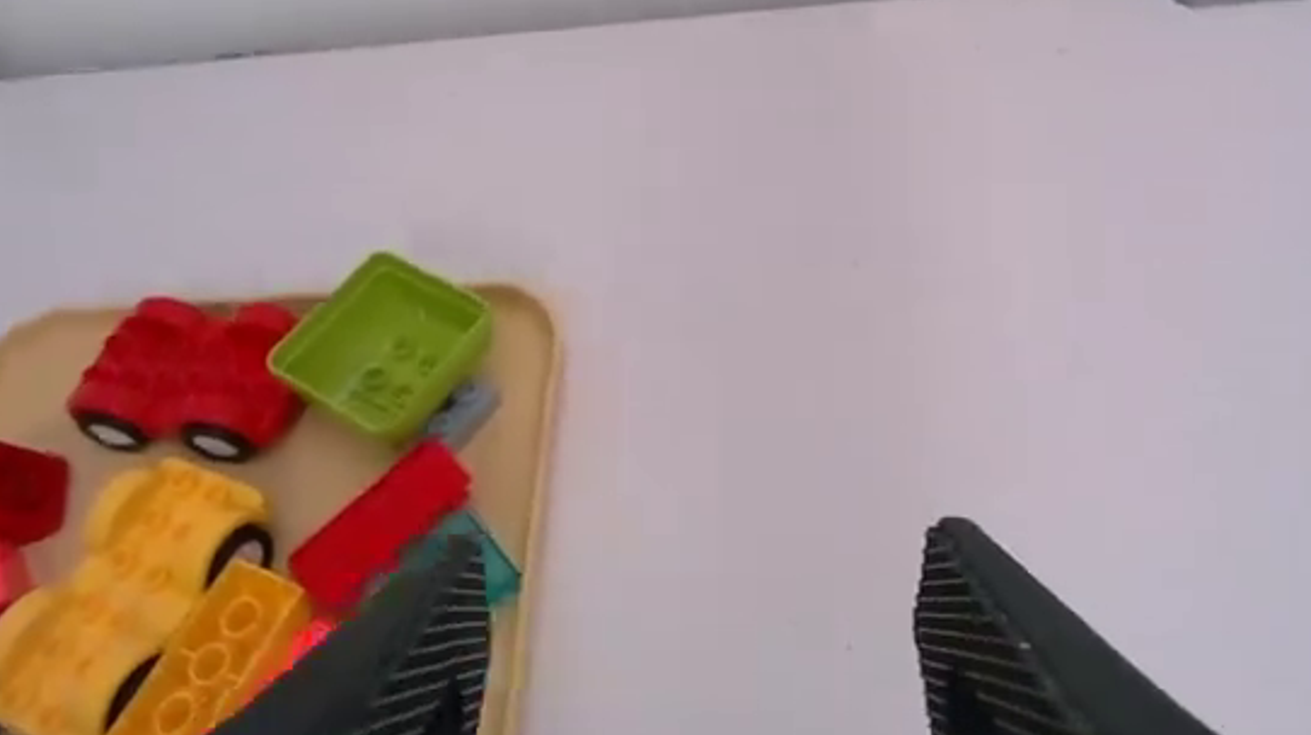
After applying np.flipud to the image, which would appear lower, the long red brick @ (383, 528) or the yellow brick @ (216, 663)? The long red brick
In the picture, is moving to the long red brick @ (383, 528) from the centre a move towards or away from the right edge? Away from
